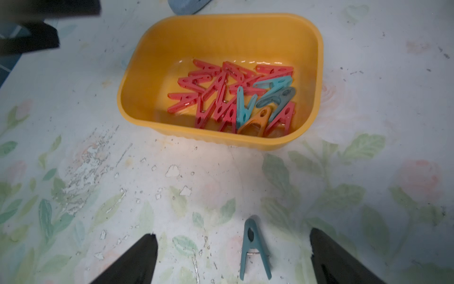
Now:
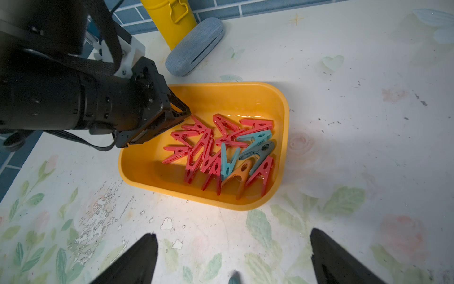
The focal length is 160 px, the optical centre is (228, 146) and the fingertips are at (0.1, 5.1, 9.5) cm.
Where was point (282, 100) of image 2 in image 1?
[315, 33]
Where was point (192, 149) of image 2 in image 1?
[202, 94]
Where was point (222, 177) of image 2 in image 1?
[238, 124]
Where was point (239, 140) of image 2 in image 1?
[256, 86]
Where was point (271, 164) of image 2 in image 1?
[293, 110]
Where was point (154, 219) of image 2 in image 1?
[158, 167]
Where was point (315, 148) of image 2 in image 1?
[336, 96]
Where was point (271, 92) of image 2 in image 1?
[300, 25]
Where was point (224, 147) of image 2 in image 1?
[241, 91]
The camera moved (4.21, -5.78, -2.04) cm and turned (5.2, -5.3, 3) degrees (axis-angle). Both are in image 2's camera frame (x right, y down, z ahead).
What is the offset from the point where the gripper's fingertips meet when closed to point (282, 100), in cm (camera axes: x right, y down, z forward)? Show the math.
In image 1: (315, 33)
Lens distortion: small
With the camera's turn undone = (315, 33) rotated by (-5.2, 5.3, -3) degrees = (323, 44)
Disparity in y = 44 - 100 = -56 px
Pixels from centre = 44 - 146 = -102 px
Depth = (focal length * move down - pixels from centre * move ahead) / disparity = (160 * (-5.78) - (-102) * (-2.04)) / (-56) = (-924.8 - 208.08) / (-56) = -1132.88 / (-56) = 20.2 cm
Right of the camera ≈ 6.8 cm
Down from the camera ≈ -5.5 cm
Offset = (right, down, depth) - fingertips = (6.8, -5.5, 20.2) - (0.1, 5.1, 9.5) = (6.7, -10.6, 10.7) cm
Between the fingers? no
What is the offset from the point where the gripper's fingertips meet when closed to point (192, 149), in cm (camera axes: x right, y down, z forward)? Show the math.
In image 1: (202, 94)
Lens distortion: small, but non-square pixels can throw off triangulation
Depth ≈ 28.8 cm
Right of the camera = (x - centre x) * depth / focal length = (192 - 228) * 28.8 / 160 = -6.5 cm
Down from the camera = (y - centre y) * depth / focal length = (149 - 146) * 28.8 / 160 = 0.5 cm
Offset = (right, down, depth) - fingertips = (-6.5, 0.5, 28.8) - (0.1, 5.1, 9.5) = (-6.6, -4.6, 19.3) cm
Between the fingers? no
